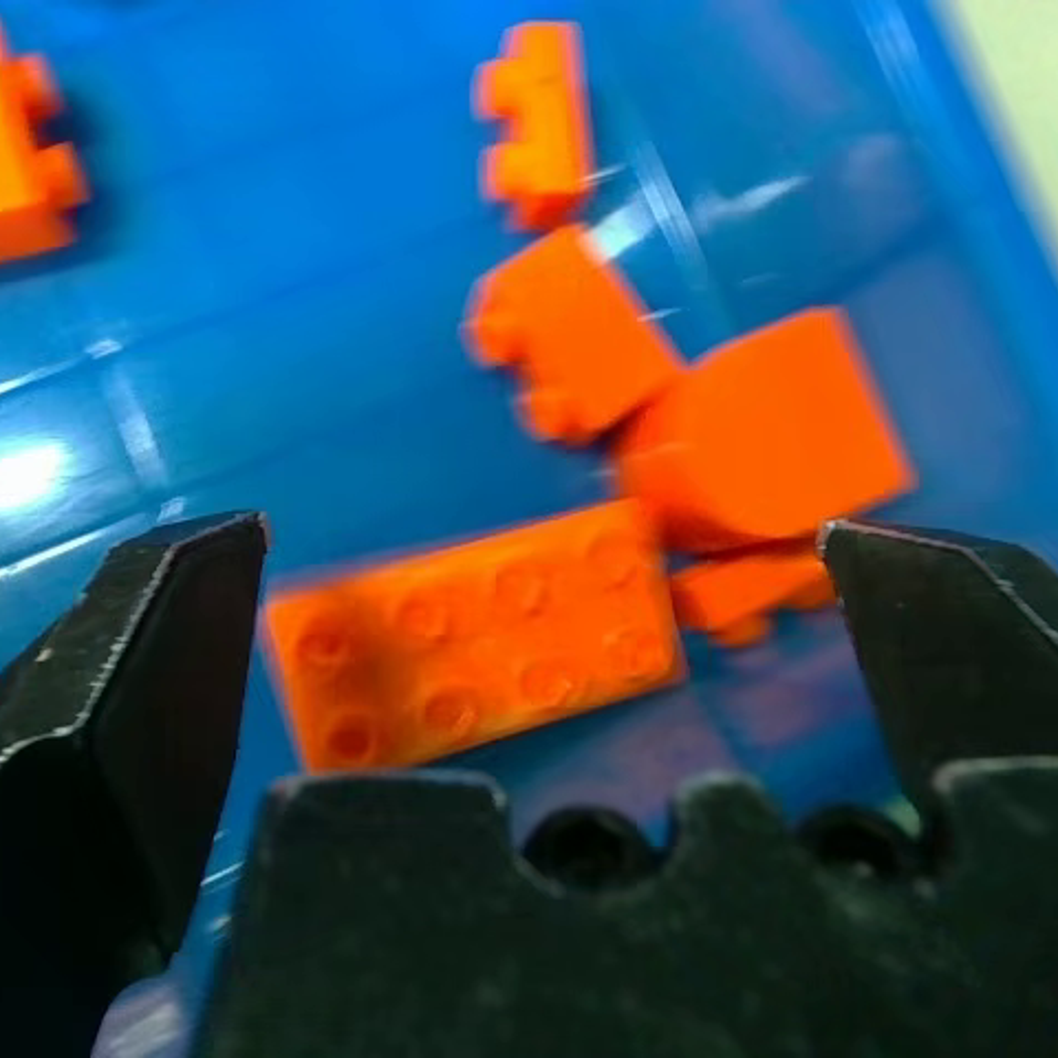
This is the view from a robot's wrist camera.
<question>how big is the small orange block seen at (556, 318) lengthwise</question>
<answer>around 1.2 inches</answer>
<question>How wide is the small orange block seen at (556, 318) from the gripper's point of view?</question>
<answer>around 0.9 inches</answer>
